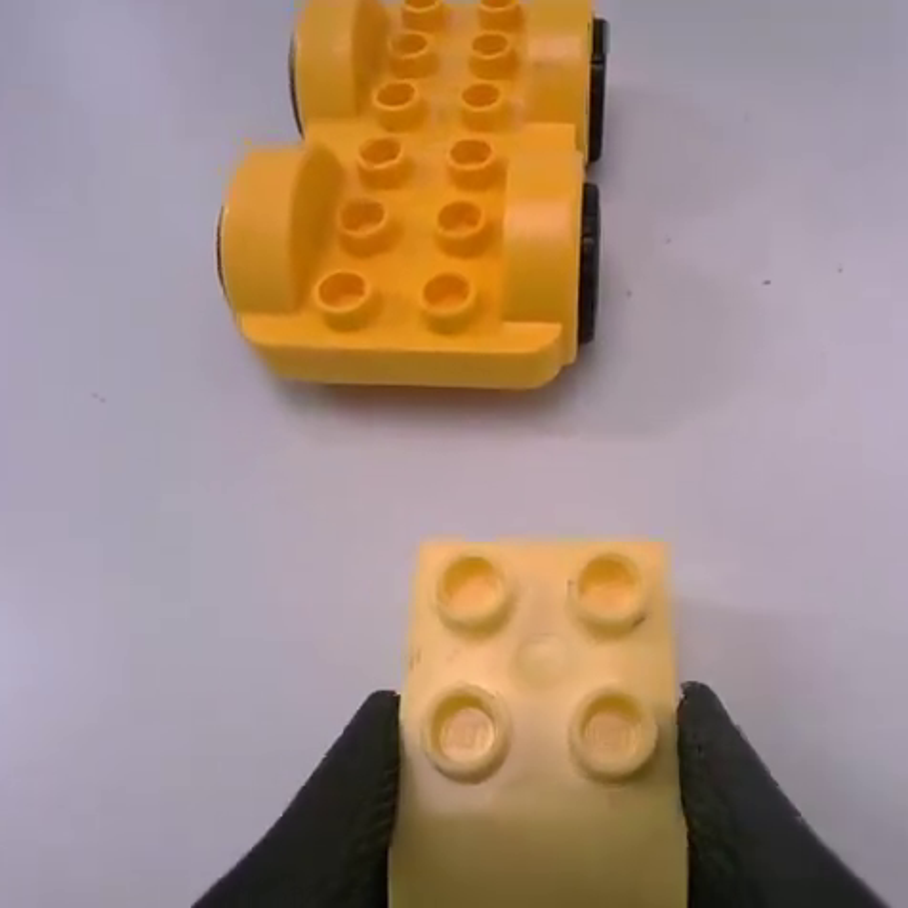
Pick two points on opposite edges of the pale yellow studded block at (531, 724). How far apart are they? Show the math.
Real size ≈ 3.0 cm
Edge pixels: (401, 724), (674, 724)
Size in the image = 674 - 401 = 273 px
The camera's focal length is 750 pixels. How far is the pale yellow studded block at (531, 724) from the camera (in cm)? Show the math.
Distance from the camera = focal length * real size / size in the image = 750 * 3.0 / 273 = 8.2 cm
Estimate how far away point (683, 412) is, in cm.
12.9
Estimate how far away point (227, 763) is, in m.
0.103
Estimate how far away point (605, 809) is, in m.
0.079
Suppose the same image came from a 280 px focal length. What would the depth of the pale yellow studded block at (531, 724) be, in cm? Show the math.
Distance from the camera = focal length * real size / size in the image = 280 * 3.0 / 273 = 3.1 cm
